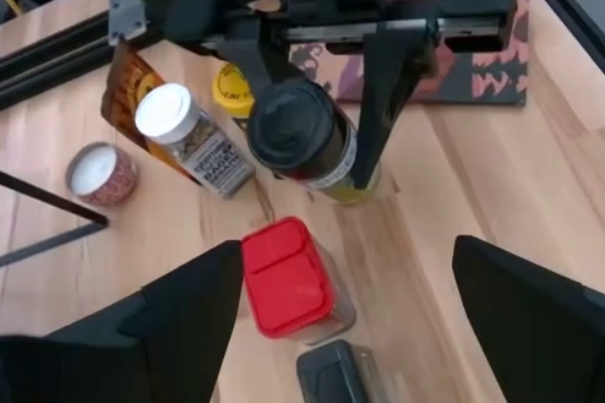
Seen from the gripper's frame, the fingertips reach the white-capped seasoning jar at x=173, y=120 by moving 11.2 centimetres to the left, 0.5 centimetres up and 17.5 centimetres forward.
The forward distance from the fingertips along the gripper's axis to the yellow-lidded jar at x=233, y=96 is 17.3 centimetres.
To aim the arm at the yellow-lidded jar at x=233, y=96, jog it 6.8 centimetres to the left and 2.2 centimetres up.
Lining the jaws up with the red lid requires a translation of 2.9 centimetres to the left and 7.5 centimetres down.
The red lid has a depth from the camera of 23.0 centimetres.
